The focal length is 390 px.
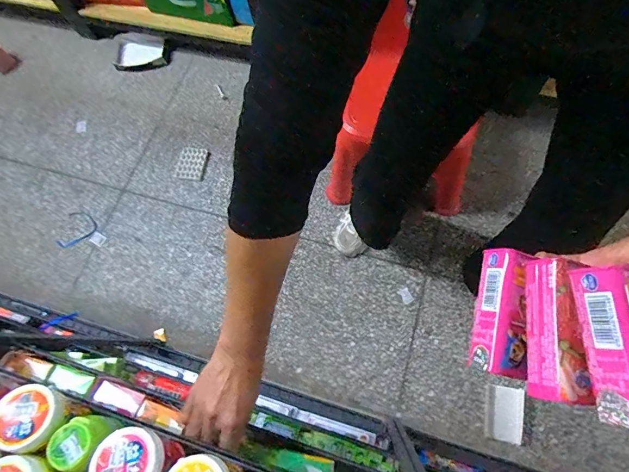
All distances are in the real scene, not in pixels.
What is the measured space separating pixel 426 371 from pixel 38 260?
3.998 feet

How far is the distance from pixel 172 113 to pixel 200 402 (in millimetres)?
1184

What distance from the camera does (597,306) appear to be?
9.82 inches

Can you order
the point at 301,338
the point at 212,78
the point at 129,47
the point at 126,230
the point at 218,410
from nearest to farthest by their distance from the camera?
the point at 218,410
the point at 301,338
the point at 126,230
the point at 212,78
the point at 129,47

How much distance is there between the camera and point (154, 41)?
1598 mm

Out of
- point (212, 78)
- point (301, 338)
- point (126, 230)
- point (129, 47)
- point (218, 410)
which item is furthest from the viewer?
point (129, 47)

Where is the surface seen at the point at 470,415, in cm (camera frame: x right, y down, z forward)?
(38.7, 44.5, 95.5)

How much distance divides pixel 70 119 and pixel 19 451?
142.2 cm

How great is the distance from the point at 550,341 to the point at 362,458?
0.414 metres

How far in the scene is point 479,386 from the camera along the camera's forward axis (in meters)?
0.974

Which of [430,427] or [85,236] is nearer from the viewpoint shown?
[430,427]

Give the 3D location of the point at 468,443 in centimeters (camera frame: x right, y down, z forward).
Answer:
(37.4, 50.1, 93.2)

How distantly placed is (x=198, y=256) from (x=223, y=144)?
0.380 meters

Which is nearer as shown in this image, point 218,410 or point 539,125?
point 218,410

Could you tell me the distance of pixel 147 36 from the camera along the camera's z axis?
1.591 m

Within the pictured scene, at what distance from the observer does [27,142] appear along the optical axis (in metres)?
1.426

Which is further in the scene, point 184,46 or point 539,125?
point 184,46

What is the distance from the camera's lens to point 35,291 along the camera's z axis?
3.927 feet

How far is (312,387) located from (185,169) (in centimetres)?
79.6

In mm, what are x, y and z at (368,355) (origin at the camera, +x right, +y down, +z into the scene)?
(144, 319, 1035)

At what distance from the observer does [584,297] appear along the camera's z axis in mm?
257

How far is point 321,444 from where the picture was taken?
58.3 cm

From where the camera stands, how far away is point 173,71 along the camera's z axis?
1.448m
